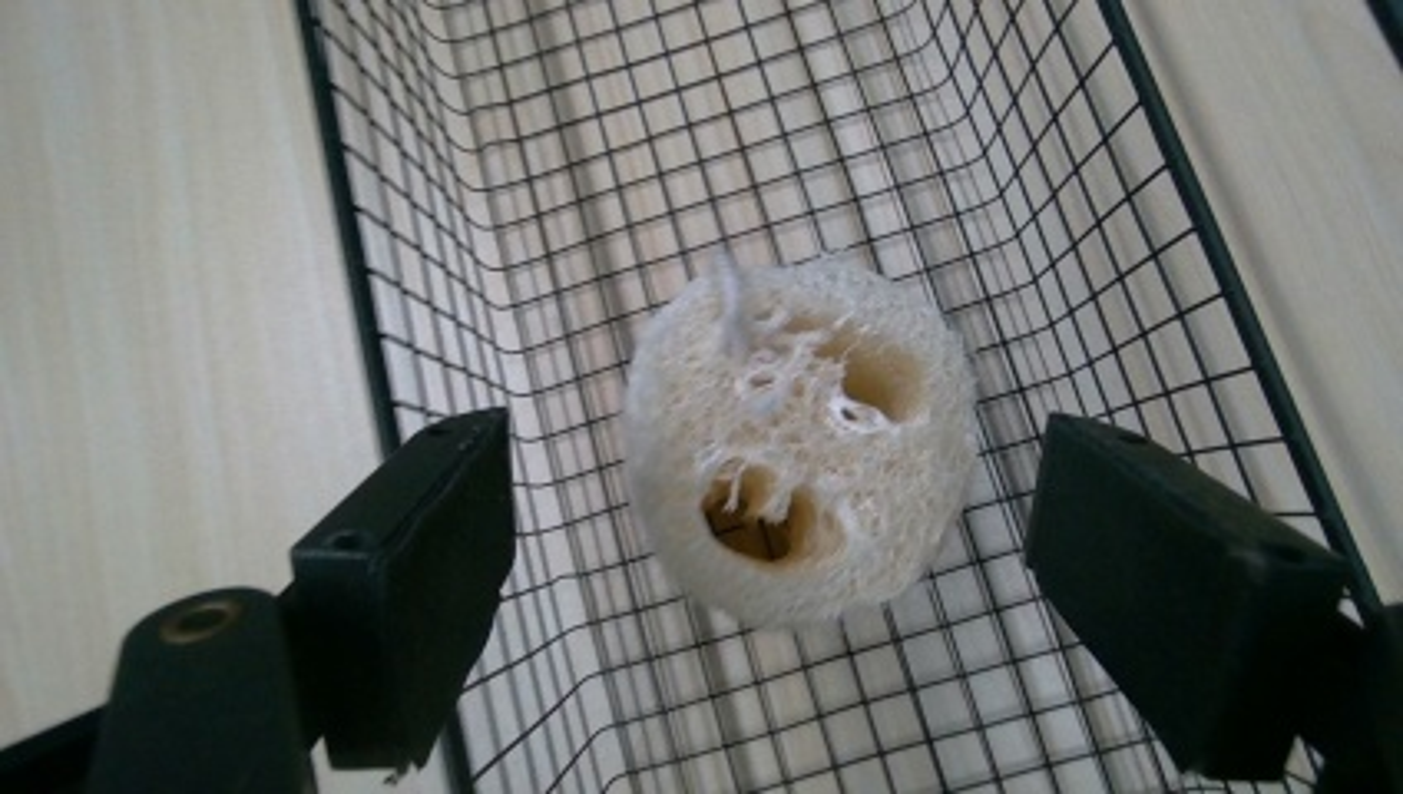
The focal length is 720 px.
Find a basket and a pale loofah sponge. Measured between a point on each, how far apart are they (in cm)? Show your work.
Basket: at (570, 140), depth ≈ 21.8 cm
Pale loofah sponge: at (802, 408), depth ≈ 11.8 cm
Offset across the image ≈ 9.7 cm
Depth offset = 21.8 − 11.8 = 10.0 cm
Distance = √(offset across the image² + depth offset²) = √(9.7² + 10.0²) = 13.9 cm
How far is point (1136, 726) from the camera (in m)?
0.180
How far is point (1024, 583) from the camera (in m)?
0.187
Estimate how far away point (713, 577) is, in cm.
11.6
